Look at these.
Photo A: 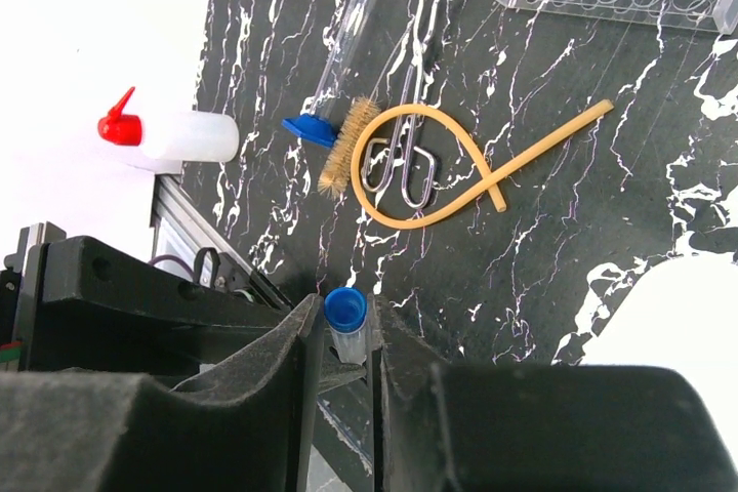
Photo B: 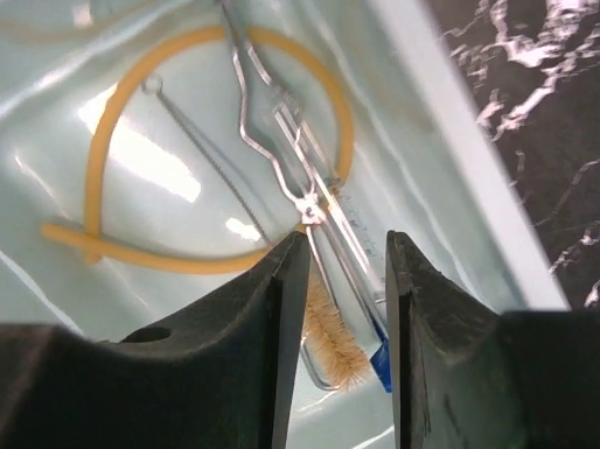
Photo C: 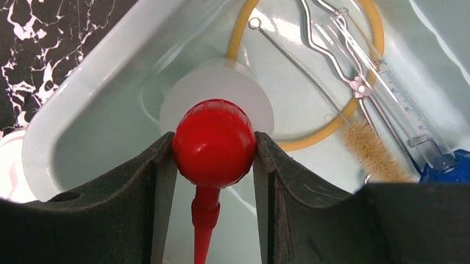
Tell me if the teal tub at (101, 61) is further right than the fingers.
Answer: nope
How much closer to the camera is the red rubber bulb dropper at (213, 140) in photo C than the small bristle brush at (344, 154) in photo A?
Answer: 11.1 in
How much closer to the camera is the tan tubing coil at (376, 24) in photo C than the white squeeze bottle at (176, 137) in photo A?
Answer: 10.1 in
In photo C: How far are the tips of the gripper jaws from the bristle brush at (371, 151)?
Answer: ~6.8 in
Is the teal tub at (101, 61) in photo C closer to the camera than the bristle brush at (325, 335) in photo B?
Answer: yep
